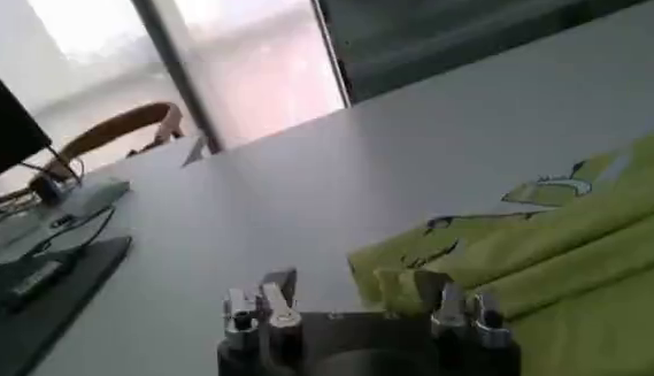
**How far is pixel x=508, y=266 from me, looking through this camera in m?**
0.27 m

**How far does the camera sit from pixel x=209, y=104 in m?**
1.81 m

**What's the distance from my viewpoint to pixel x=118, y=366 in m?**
0.32 m

